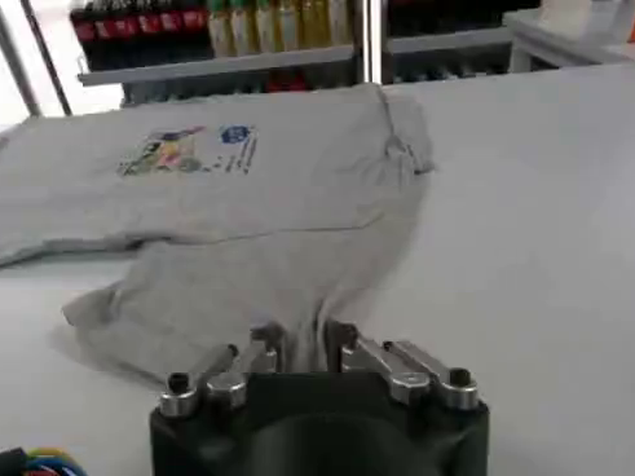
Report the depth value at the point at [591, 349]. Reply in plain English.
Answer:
That's 0.20 m.
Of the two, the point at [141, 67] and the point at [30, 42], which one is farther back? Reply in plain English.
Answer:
The point at [30, 42] lies farther out.
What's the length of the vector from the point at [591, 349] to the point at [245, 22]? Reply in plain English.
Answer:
About 1.29 m apart.
